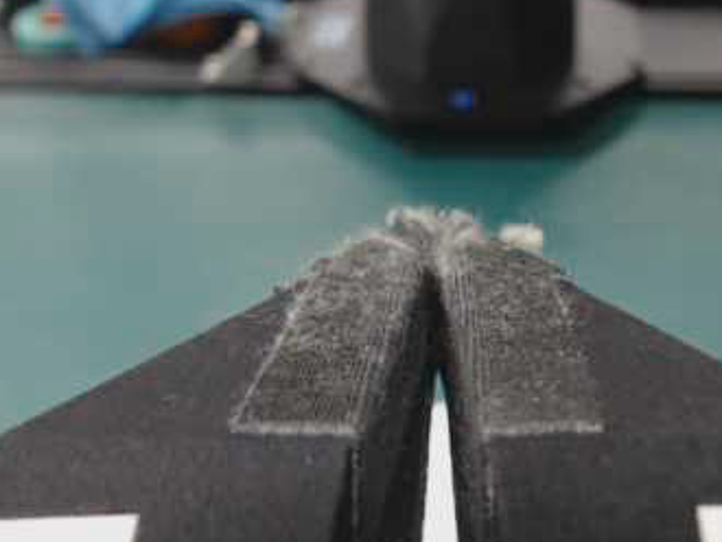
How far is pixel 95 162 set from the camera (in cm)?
79.8

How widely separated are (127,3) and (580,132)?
0.29 metres

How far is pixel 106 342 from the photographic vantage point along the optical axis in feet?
2.16

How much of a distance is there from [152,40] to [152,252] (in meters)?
0.23

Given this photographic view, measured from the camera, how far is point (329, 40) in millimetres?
857

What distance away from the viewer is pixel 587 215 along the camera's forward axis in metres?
0.74

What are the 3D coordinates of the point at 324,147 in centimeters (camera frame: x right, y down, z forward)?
(-2.0, -7.0, 80.8)

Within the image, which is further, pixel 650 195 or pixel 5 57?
pixel 5 57

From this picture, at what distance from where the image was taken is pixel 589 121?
82.9 centimetres

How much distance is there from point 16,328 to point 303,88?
26.5cm

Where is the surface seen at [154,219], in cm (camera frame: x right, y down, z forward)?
(-10.6, -2.7, 74.4)

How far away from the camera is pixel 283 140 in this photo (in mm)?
816

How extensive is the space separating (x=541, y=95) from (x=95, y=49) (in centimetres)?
29.3

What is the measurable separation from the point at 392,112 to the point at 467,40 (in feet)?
0.19

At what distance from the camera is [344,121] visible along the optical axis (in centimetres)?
83.3

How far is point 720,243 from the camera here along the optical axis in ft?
2.34

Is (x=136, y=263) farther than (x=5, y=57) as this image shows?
No

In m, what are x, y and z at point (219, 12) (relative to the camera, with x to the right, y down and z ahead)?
(-0.088, -0.162, 0.892)

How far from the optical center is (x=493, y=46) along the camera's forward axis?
0.77m

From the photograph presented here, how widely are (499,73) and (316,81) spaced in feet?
0.37
